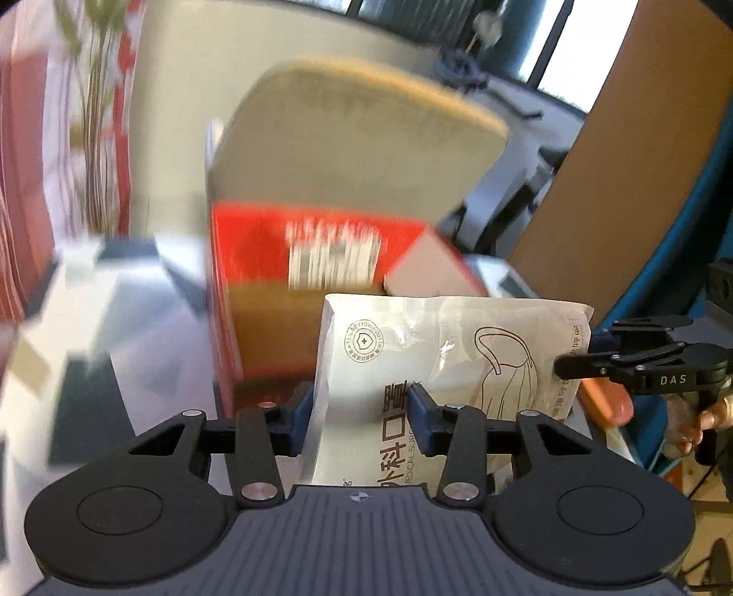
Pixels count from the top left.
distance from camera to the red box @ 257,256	41 cm
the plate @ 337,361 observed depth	No plate in this image
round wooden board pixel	No round wooden board in view
